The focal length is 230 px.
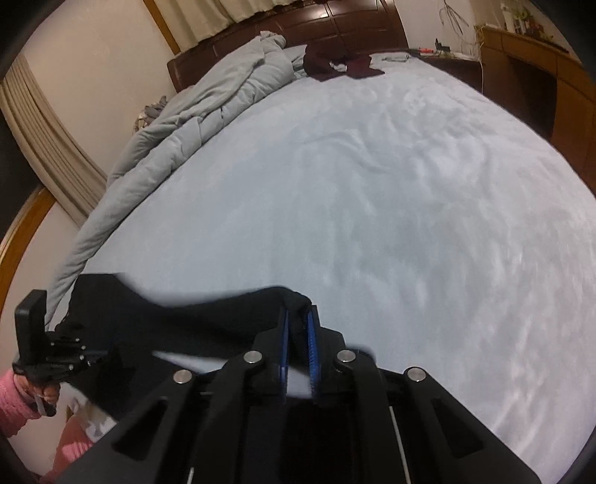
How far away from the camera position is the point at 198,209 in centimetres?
49.5

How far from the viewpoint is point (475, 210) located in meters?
0.204

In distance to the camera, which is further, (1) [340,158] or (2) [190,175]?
(2) [190,175]

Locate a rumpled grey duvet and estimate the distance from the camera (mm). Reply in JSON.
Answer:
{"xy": [194, 123], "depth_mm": 752}

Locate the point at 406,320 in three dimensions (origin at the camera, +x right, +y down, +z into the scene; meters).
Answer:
(0.096, 0.057, 0.182)

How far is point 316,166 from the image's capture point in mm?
392

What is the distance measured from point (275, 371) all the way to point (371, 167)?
0.333 metres

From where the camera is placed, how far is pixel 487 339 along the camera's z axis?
5.26 inches

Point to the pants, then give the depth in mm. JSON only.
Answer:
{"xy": [194, 319], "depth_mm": 254}

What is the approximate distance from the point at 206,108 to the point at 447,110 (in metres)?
0.861

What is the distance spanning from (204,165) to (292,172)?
40.0 centimetres

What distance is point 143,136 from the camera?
78.4 cm

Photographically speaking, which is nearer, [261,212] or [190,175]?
[261,212]

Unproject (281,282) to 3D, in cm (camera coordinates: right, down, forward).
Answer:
(-1.8, 3.3, 27.3)

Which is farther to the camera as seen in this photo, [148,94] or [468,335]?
[148,94]

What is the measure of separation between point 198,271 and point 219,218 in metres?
0.124

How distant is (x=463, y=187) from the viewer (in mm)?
230

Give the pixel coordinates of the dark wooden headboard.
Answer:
(335, 26)

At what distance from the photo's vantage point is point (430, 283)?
0.622ft

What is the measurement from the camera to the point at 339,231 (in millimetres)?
279
